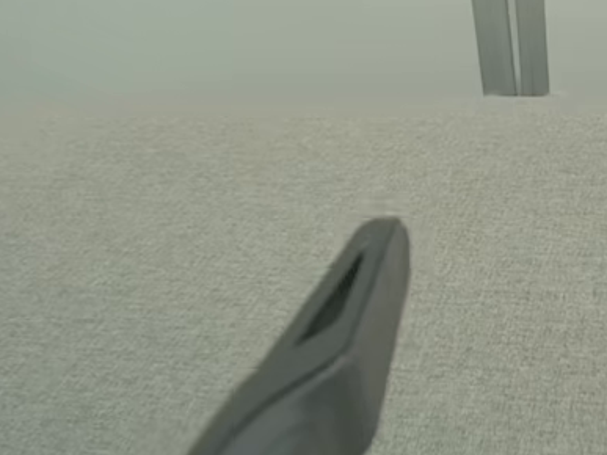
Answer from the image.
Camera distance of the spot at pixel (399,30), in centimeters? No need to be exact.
Around 86 cm.
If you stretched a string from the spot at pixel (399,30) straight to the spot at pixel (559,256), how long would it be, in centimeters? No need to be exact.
Somewhere around 58 cm.
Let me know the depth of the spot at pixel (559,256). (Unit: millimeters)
About 326 mm from the camera.
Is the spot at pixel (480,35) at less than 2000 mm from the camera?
yes
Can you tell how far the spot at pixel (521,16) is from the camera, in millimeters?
Depth: 788 mm.
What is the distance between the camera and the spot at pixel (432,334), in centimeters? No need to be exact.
Close to 31 cm.
